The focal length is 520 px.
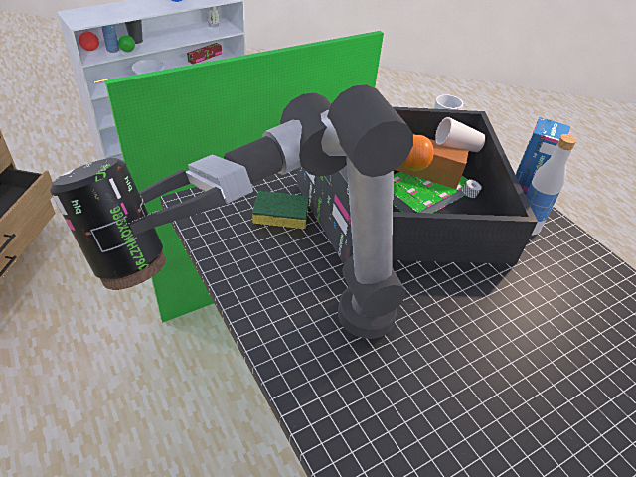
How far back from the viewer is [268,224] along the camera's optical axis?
43.61 inches

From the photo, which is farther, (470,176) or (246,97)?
(246,97)

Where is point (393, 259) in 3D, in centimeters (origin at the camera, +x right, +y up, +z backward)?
(15.3, -4.4, -106.1)

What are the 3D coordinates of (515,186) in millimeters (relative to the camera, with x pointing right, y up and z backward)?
(406, 107, -1070)

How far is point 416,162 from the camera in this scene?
1.109m

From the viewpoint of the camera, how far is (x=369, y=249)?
0.781 metres

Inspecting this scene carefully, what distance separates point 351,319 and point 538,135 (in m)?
0.550

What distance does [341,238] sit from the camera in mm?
1022

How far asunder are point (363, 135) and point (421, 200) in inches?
22.86

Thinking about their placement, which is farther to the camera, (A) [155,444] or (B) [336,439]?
(A) [155,444]

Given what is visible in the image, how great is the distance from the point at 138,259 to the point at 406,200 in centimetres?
69.2

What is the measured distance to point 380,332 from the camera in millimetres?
908

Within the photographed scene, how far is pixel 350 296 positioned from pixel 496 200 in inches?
17.58

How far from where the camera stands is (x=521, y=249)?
3.442ft

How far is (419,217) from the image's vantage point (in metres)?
0.981

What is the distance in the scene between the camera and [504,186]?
3.675 ft

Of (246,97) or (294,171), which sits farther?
(246,97)
